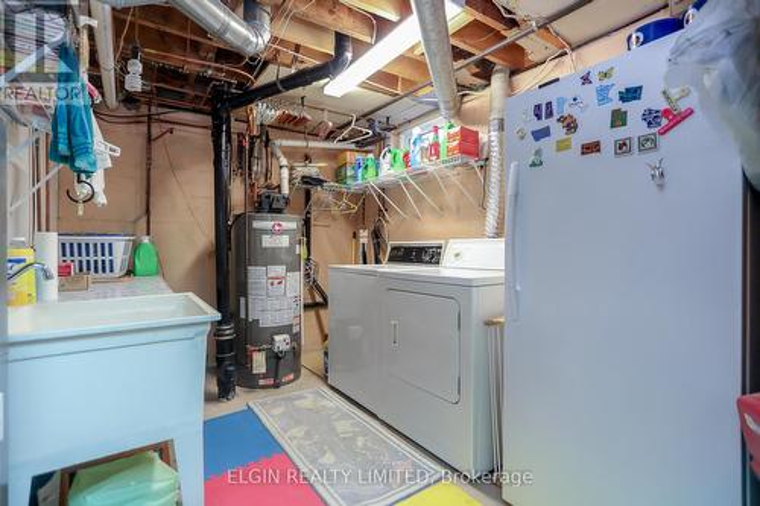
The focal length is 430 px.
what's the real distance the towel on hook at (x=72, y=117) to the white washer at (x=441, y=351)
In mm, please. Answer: 1768mm or so.
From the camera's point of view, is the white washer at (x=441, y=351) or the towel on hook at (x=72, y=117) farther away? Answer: It's the white washer.
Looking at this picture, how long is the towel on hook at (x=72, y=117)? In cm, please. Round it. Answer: 43cm, roughly.
